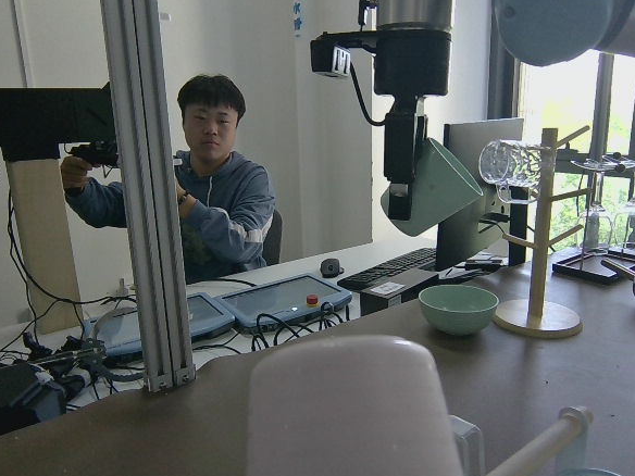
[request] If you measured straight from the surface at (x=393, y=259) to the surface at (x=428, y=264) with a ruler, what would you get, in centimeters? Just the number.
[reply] 20.8
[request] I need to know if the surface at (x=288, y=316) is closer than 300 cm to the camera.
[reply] yes
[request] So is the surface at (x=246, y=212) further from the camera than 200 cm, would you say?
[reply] no
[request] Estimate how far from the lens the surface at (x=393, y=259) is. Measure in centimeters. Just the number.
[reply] 167.1
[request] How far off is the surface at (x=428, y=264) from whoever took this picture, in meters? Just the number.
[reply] 1.478
